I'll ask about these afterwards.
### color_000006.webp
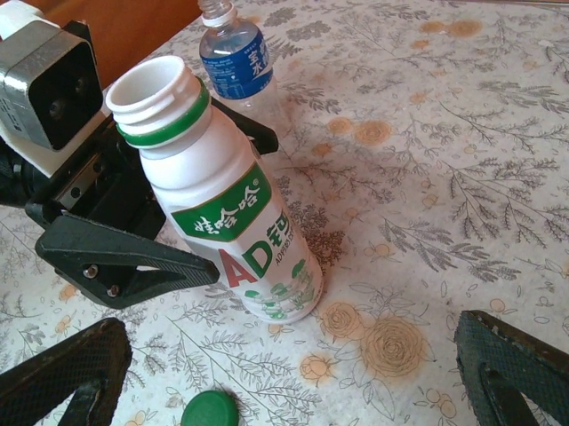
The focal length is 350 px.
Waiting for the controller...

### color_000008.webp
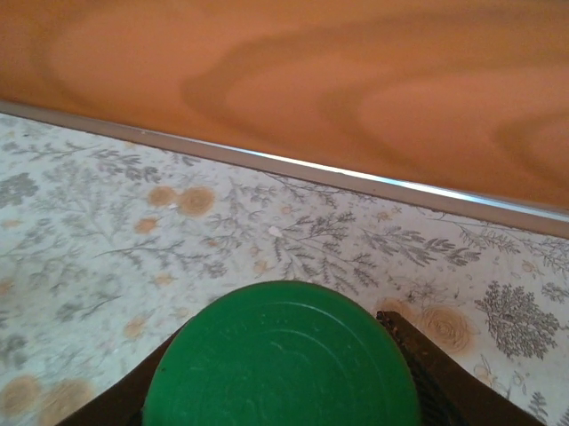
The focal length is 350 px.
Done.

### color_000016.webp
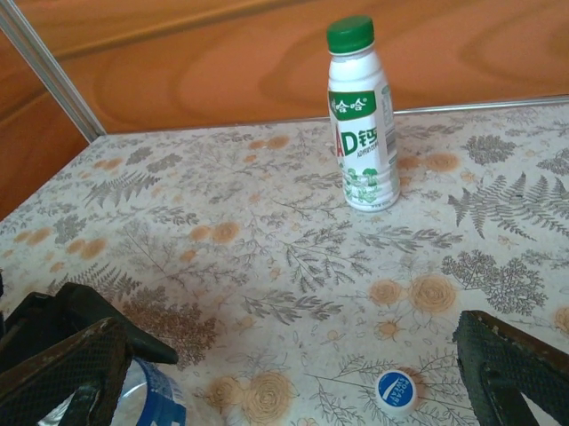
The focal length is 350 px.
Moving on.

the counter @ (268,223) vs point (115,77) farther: point (115,77)
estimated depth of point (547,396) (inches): 2.5
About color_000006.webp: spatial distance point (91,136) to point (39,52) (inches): 2.6
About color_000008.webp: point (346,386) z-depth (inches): 2.4
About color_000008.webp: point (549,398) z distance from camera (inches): 9.4
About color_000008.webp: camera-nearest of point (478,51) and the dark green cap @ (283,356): dark green cap @ (283,356)
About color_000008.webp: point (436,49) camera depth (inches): 11.0
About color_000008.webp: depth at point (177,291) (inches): 11.9
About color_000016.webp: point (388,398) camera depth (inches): 9.9
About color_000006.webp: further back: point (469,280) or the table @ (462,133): table @ (462,133)
